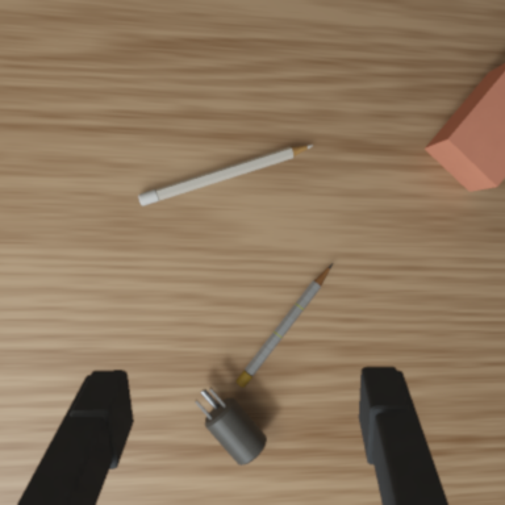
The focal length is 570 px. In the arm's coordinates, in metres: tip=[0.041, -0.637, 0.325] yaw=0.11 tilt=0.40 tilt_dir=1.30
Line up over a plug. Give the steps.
Plug: at (233, 428)
Going straight down, the gripper lands at: (212, 296)
Error right in the image ≈ 0.012 m
Error up in the image ≈ -0.089 m
Image right, in the arm's axes = (cos(yaw), sin(yaw)) = (cos(0.11), sin(0.11)) = (0.994, 0.110)
Image up, in the arm's axes = (-sin(yaw), cos(yaw)) = (-0.110, 0.994)
Move = error right × image right + error up × image up = 0.012 × (0.994, 0.110) + (-0.089) × (-0.110, 0.994) = (0.022, -0.087) m
Target = tip + move = (0.041, -0.637) + (0.022, -0.087) = (0.063, -0.724) m
Length of the move = √(0.022² + (-0.087)²) = 0.090 m
Lined up before moving (within 0.02 m)? 0.090 ≥ 0.02, so no
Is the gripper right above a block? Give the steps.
Block: at (495, 125)
Going straight down, the gripper lands at: (212, 296)
Error right in the image ≈ 0.201 m
Error up in the image ≈ 0.121 m
Image right, in the arm's axes = (cos(yaw), sin(yaw)) = (cos(0.11), sin(0.11)) = (0.994, 0.110)
Image up, in the arm's axes = (-sin(yaw), cos(yaw)) = (-0.110, 0.994)
Move = error right × image right + error up × image up = 0.201 × (0.994, 0.110) + 0.121 × (-0.110, 0.994) = (0.186, 0.142) m
Target = tip + move = (0.041, -0.637) + (0.186, 0.142) = (0.227, -0.495) m
Length of the move = √(0.186² + 0.142²) = 0.234 m
Lined up (within 0.02 m)? 0.234 ≥ 0.02, so no
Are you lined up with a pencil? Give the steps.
Pencil: at (282, 329)
Going straight down, the gripper lands at: (212, 296)
Error right in the image ≈ 0.051 m
Error up in the image ≈ -0.026 m
Image right, in the arm's axes = (cos(yaw), sin(yaw)) = (cos(0.11), sin(0.11)) = (0.994, 0.110)
Image up, in the arm's axes = (-sin(yaw), cos(yaw)) = (-0.110, 0.994)
Move = error right × image right + error up × image up = 0.051 × (0.994, 0.110) + (-0.026) × (-0.110, 0.994) = (0.054, -0.020) m
Target = tip + move = (0.041, -0.637) + (0.054, -0.020) = (0.095, -0.657) m
Length of the move = √(0.054² + (-0.020)²) = 0.058 m
Lined up (within 0.02 m)? 0.058 ≥ 0.02, so no
